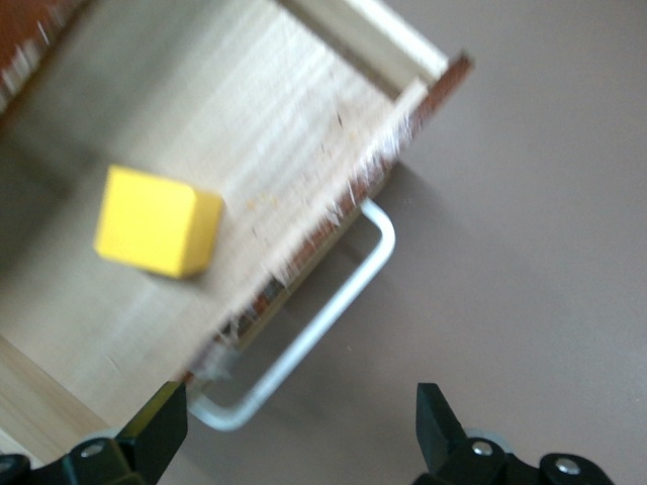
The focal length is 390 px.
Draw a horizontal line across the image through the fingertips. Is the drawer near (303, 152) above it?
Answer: Yes.
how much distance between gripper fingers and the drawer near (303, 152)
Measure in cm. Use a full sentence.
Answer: The drawer near (303, 152) lies roughly 15.6 centimetres from the fingertips.
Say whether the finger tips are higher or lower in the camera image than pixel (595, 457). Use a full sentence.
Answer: The finger tips are higher in the camera image.
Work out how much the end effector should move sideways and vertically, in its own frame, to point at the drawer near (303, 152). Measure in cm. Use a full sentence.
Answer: The in-plane displacement from the gripper axis to the drawer near (303, 152) amounts to 0.5 centimetres left and 11.6 centimetres up.
